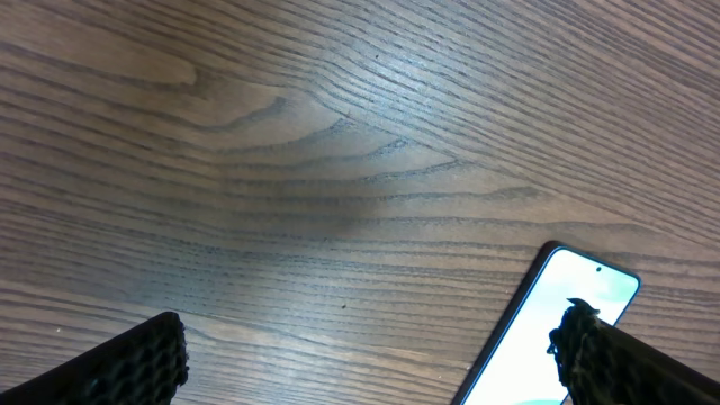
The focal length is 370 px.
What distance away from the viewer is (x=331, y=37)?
0.168 meters

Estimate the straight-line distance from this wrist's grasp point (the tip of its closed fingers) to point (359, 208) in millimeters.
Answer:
104

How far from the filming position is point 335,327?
213 millimetres

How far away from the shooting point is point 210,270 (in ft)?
0.623

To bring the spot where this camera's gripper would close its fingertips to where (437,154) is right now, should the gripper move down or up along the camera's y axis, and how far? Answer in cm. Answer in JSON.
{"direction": "up", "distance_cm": 5.9}

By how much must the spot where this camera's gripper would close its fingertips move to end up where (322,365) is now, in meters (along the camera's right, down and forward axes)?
(-0.023, 0.063, 0.124)

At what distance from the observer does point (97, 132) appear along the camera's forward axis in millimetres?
163

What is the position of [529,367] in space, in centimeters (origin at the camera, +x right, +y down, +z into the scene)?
(11.0, 10.8, 24.0)

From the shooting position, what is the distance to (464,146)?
0.194m

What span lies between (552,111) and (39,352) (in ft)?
0.978

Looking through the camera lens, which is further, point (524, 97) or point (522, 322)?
point (522, 322)

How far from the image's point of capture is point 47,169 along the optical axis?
0.163 meters

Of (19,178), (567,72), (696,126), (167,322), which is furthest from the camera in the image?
(696,126)

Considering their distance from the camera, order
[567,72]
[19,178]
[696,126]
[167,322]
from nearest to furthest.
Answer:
[167,322]
[19,178]
[567,72]
[696,126]

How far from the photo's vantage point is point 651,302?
0.251m

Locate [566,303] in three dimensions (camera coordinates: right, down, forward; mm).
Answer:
(128, 63, 228)

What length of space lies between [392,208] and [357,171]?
2.8 centimetres

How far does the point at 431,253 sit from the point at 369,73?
0.340 feet

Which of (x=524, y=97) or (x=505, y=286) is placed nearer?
(x=524, y=97)

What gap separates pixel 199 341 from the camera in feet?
0.657

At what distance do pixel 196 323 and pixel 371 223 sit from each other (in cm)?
10.9

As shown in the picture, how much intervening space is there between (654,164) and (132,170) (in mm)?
288

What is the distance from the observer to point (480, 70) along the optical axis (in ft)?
0.603

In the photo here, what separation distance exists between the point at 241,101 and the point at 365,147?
0.206 ft

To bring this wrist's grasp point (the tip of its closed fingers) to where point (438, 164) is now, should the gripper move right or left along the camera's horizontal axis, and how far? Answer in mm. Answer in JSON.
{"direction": "right", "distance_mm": 41}

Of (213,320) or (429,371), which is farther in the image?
(429,371)

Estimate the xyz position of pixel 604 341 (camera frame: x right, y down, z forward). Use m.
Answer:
(0.054, 0.030, 0.080)
